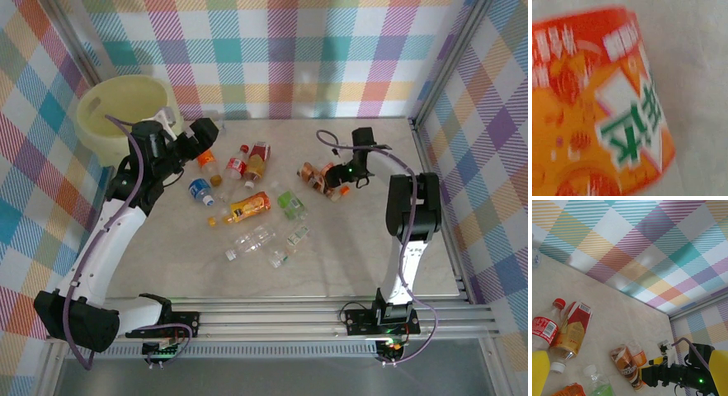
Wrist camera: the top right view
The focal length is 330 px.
Prompt: Is the point at (x=595, y=125) nearer than 10 centimetres to the camera or not?
[1] Yes [2] No
Response: 1

Prompt: Find the distance between the orange label at pixel (x=558, y=142) and the camera.
[1] 6.5 centimetres [2] 12.0 centimetres [3] 3.5 centimetres
Response: 1

Prompt: which one is more distant the point at (x=539, y=158) or the point at (x=711, y=138)
[1] the point at (x=539, y=158) [2] the point at (x=711, y=138)
Response: 2

Prompt: The point at (x=681, y=15) further away than the point at (x=643, y=72)?
[1] No [2] Yes
Response: 2

Prompt: what's the real distance the orange label at pixel (x=558, y=142) to the point at (x=539, y=158)
I need it in cm.
Response: 0.5 centimetres

Prompt: How far is the point at (x=643, y=72) to the point at (x=711, y=138)?
[1] 5.5 centimetres [2] 7.7 centimetres
Response: 1

Prompt: Please report the distance between the lens and the point at (x=644, y=36).
[1] 12.0 centimetres [2] 4.4 centimetres [3] 7.3 centimetres
Response: 1

Prompt: Please tell me the depth of the point at (x=642, y=91) as seen from the camera.
[1] 4.1 centimetres [2] 7.5 centimetres
Response: 2

